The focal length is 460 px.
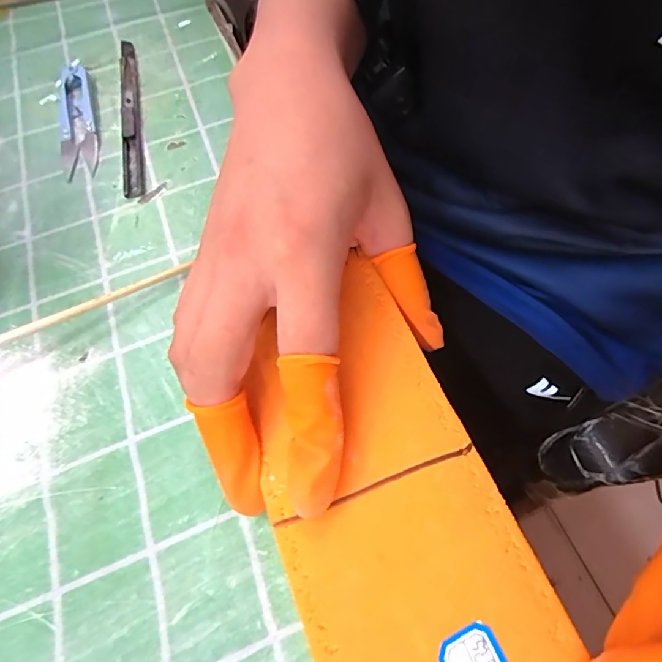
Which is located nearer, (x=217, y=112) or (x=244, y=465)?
(x=244, y=465)

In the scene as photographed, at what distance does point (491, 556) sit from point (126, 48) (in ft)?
1.338

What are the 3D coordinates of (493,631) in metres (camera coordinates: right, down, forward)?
(0.053, 0.097, 0.151)

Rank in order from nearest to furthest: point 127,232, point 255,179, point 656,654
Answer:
1. point 656,654
2. point 255,179
3. point 127,232

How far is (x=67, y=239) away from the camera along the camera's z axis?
278mm

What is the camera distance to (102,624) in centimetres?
19.1

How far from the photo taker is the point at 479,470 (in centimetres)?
17.2

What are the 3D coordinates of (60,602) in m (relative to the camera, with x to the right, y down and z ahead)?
(-0.105, 0.106, 0.197)

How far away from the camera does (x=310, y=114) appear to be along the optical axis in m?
0.181

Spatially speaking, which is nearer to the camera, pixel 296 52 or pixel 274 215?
pixel 274 215

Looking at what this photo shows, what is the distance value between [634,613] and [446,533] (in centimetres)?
6.3

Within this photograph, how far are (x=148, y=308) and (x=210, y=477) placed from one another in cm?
9.8

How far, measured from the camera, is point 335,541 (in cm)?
16.9

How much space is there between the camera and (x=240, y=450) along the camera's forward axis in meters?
0.177

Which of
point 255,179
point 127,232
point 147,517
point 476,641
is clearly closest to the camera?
point 476,641

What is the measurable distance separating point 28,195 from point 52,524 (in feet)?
0.658

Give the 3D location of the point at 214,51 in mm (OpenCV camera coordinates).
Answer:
(-87, -212, 343)

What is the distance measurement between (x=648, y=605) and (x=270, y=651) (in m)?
0.132

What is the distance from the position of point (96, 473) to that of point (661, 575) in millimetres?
222

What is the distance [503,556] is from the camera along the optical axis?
160mm

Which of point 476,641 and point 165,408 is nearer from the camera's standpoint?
point 476,641

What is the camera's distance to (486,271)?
297 millimetres

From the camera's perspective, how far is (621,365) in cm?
28.9
